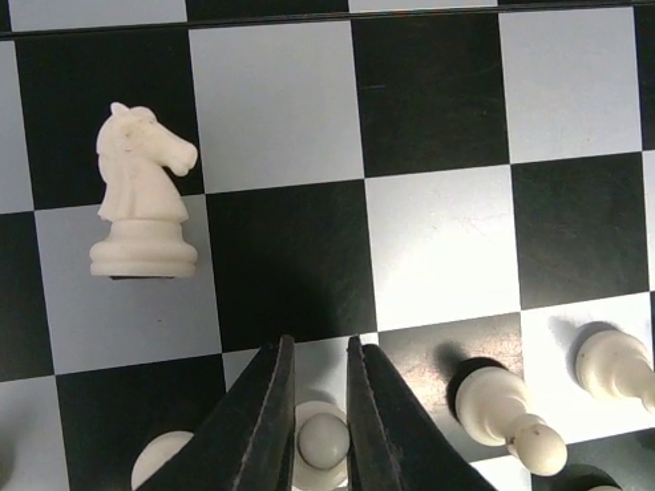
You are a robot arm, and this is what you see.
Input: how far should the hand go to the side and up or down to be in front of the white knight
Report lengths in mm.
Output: 31 mm left, then 32 mm up.
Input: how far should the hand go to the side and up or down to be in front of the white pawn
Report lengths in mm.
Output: 0 mm right, then 12 mm down.
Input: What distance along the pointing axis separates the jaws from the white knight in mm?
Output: 7 mm.
